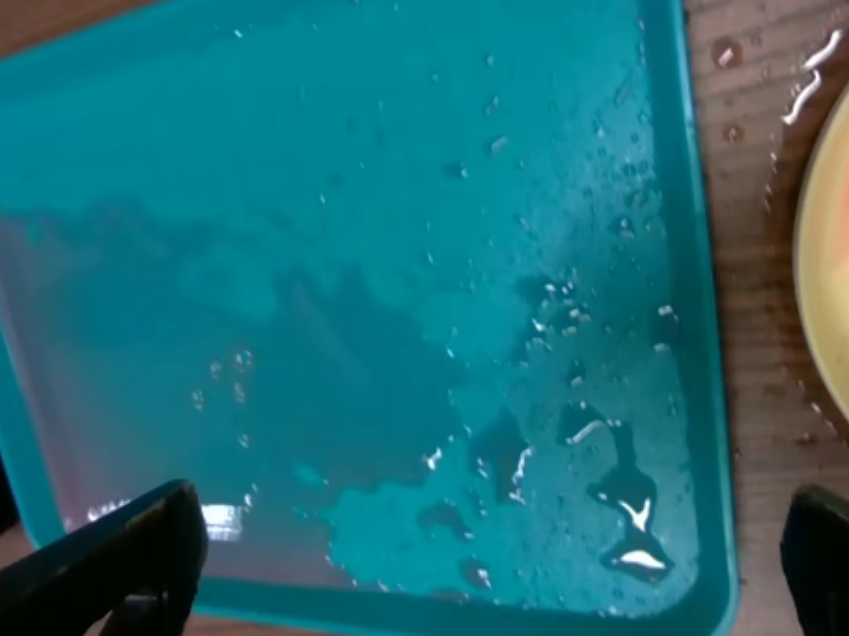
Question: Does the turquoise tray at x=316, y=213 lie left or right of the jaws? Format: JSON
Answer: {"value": "left"}

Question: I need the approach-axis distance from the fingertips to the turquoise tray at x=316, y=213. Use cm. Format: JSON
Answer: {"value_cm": 18.7}

